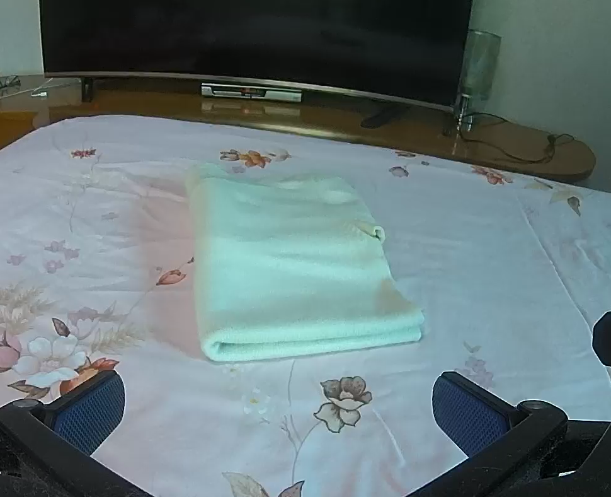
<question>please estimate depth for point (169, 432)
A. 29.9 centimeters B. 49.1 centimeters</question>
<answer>A</answer>
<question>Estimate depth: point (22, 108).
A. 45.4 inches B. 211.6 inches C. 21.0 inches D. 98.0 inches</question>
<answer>A</answer>
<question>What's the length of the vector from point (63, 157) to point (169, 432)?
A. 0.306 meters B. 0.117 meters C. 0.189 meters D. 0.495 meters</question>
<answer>D</answer>
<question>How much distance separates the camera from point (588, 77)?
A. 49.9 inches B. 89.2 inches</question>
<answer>A</answer>
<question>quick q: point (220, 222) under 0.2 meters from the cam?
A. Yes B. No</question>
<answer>B</answer>
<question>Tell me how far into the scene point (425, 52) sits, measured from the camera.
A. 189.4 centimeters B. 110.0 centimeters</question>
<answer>B</answer>
